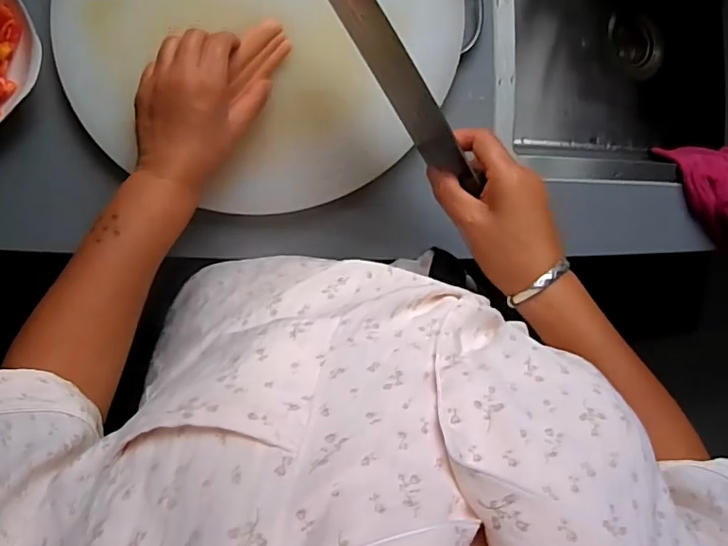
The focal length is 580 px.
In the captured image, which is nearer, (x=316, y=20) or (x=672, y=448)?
(x=672, y=448)

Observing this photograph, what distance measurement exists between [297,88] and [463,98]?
163 mm

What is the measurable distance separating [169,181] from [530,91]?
100.3cm

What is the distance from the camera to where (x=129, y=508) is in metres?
0.198

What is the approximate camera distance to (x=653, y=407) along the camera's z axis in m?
0.378

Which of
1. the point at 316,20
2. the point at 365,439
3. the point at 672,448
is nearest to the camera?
the point at 365,439

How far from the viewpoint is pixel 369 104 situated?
488mm

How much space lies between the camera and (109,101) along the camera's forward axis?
17.94 inches

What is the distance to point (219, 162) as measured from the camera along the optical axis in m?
0.432

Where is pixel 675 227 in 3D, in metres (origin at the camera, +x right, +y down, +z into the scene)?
(0.366, -0.042, 0.612)

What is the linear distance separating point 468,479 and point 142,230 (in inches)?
11.10

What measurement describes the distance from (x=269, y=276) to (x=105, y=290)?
145 mm

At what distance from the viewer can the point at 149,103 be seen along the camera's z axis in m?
0.407

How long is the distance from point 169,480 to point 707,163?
654 millimetres

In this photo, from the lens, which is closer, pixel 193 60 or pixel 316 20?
pixel 193 60

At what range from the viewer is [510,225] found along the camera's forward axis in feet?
1.294

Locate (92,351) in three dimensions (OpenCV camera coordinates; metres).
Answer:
(-0.173, 0.055, 0.346)

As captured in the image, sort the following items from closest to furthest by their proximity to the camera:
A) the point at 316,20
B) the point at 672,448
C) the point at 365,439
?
1. the point at 365,439
2. the point at 672,448
3. the point at 316,20

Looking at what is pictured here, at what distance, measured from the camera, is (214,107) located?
40.6cm

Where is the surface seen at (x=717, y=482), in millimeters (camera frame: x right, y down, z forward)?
(238, 146, 320)

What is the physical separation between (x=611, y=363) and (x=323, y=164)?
0.285 metres

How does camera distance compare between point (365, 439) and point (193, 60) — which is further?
point (193, 60)

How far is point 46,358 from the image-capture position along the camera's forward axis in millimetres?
322
